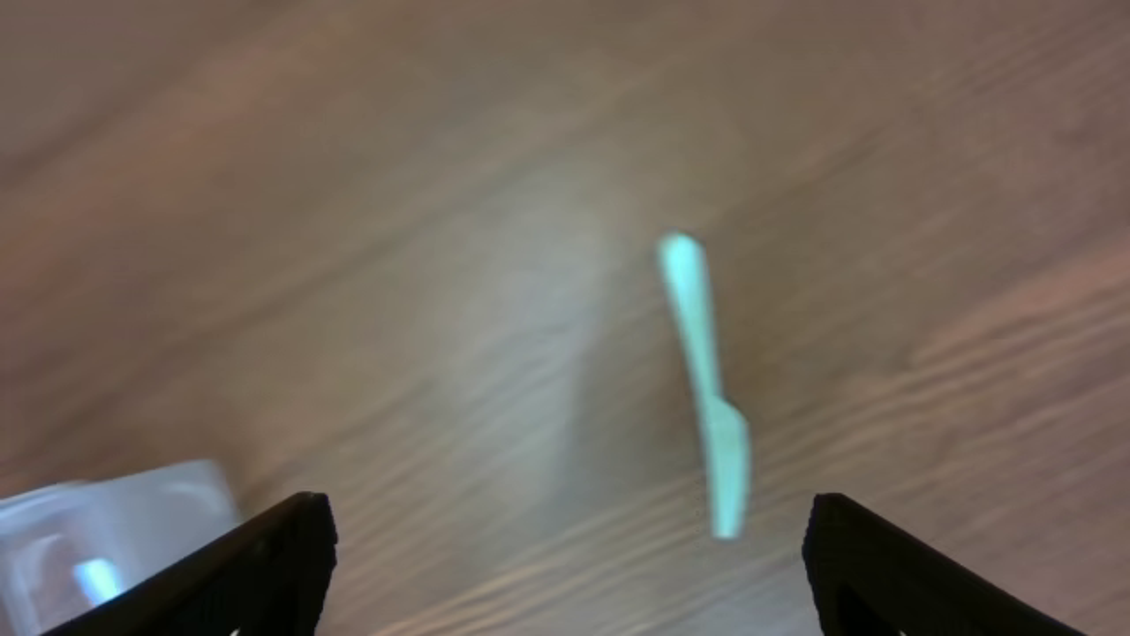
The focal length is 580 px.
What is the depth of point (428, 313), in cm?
34.2
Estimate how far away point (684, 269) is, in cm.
32.7
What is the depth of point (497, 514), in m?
0.338
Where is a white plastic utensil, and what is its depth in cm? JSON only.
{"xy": [724, 424], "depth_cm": 32.5}
